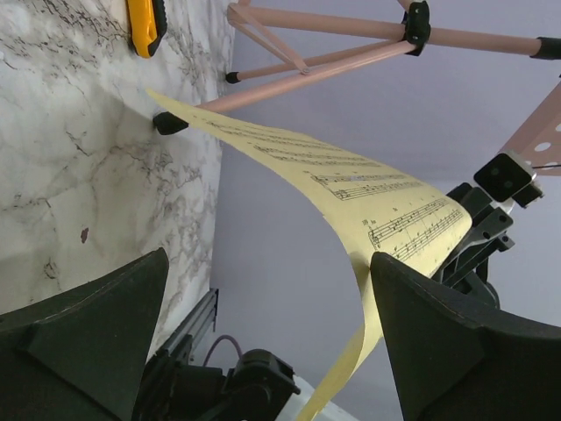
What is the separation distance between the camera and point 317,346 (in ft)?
2.380

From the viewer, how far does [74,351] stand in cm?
8.3

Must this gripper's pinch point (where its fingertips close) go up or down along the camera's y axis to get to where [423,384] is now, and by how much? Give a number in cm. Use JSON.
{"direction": "down", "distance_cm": 2.8}

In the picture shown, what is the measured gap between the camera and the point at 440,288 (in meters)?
0.100

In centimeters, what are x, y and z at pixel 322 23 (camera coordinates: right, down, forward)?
(4.6, -22.7, 40.5)

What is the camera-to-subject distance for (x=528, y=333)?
2.38 inches

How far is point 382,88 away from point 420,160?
6.61 inches

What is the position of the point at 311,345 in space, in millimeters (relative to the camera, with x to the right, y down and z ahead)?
(60, 276, 726)

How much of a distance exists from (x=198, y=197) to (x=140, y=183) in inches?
8.58

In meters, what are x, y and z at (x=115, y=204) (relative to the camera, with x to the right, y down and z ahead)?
(-0.120, -0.007, 0.244)

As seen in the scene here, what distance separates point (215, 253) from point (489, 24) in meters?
0.733

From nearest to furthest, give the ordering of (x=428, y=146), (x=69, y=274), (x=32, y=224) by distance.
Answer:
(x=32, y=224), (x=69, y=274), (x=428, y=146)

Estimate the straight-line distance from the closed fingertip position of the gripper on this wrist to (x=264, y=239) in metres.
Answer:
0.569

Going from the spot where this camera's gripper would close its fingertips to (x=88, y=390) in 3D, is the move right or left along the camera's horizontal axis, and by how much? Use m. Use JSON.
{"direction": "left", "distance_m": 0.044}

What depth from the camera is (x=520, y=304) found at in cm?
71.3

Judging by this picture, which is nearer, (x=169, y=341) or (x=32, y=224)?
(x=32, y=224)

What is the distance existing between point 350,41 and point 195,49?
16.50 inches

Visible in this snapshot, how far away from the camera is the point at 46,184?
16.8 centimetres

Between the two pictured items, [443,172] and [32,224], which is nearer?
[32,224]

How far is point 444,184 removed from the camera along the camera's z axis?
0.714 metres

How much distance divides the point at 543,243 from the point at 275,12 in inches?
27.27

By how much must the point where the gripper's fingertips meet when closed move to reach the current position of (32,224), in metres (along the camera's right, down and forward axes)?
(-0.113, -0.014, 0.013)

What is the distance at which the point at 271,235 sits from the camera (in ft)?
2.349

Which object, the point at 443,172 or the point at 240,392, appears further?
the point at 443,172

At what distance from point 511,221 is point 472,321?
0.311m

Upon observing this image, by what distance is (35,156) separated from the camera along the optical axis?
15.9cm

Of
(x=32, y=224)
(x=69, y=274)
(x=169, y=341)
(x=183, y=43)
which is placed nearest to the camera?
(x=32, y=224)
